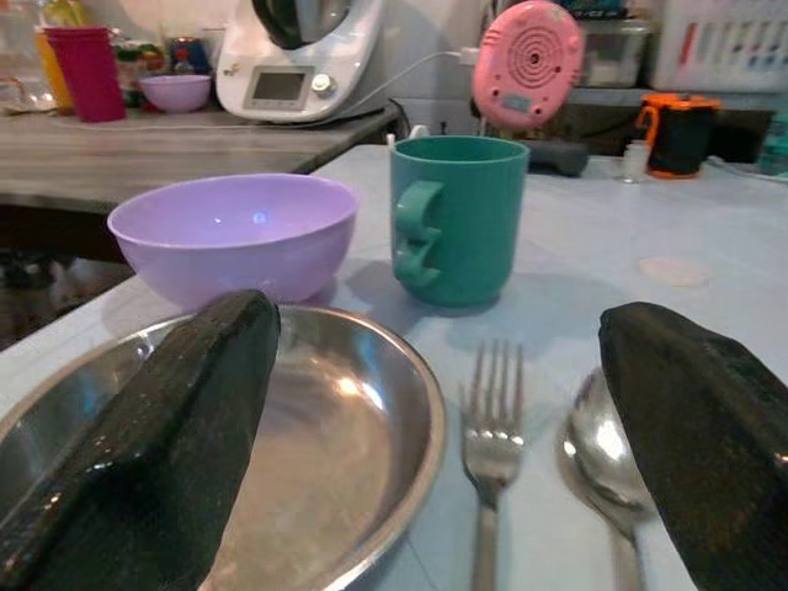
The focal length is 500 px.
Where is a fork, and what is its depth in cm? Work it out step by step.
Position in the image: (494, 443)
Edge pixels: (464, 466), (519, 465)
Size in the image = √((519 − 464)² + (466 − 465)²) = 55 px
Physical size ≈ 2.1 cm
Depth = focal length × physical size / size in the image = 500 × 2.1 / 55 = 19.1 cm
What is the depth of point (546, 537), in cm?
16.8
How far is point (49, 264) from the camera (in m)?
1.310
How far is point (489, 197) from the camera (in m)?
0.259
